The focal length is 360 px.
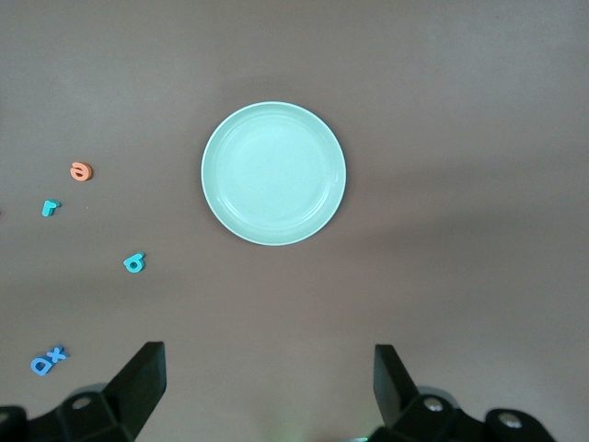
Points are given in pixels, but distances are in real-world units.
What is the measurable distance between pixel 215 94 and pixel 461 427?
473 millimetres

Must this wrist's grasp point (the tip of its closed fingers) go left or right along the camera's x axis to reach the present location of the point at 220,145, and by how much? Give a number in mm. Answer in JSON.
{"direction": "left", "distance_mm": 94}

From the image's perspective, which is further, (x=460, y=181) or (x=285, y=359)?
(x=285, y=359)

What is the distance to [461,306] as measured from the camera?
57.8cm

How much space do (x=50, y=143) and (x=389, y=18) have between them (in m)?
0.493

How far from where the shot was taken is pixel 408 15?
1.515 ft

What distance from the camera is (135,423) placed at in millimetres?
122

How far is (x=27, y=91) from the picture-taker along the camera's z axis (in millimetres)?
475

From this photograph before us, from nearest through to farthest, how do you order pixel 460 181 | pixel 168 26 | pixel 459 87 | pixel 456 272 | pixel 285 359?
pixel 168 26 < pixel 459 87 < pixel 460 181 < pixel 456 272 < pixel 285 359

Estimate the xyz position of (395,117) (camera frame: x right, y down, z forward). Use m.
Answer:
(0.138, -0.147, 0.496)

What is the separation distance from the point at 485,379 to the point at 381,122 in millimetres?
483

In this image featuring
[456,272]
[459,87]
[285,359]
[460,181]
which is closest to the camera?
[459,87]

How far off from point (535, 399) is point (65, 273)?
0.822 m

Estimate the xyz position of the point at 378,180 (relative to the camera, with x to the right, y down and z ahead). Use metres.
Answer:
(0.119, -0.062, 0.520)

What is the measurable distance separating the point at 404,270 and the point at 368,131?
22.2 centimetres

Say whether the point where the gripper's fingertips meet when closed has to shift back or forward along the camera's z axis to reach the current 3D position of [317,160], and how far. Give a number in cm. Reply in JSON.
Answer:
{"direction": "forward", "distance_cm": 34.0}

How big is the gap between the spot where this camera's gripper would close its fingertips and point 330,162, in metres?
0.369

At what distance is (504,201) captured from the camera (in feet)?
1.746

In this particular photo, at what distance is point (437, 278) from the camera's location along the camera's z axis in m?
0.564

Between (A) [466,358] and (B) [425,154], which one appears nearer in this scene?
(B) [425,154]

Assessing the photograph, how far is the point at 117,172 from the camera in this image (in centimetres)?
50.7

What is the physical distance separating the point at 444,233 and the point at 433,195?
0.063 meters

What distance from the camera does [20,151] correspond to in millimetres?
495

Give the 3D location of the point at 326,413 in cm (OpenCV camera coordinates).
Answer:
(5.2, 34.1, 63.1)

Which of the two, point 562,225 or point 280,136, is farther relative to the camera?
point 562,225

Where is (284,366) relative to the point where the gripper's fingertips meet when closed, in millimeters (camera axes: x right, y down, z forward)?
(-9, 185, 439)

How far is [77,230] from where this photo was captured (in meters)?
0.529
